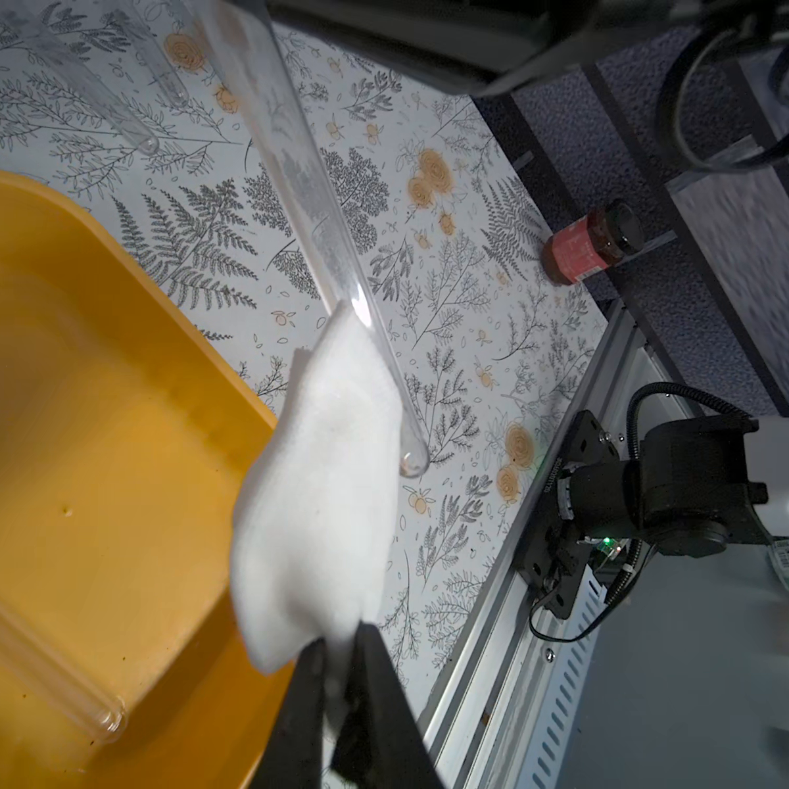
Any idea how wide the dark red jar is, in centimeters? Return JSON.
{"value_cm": 5.6}

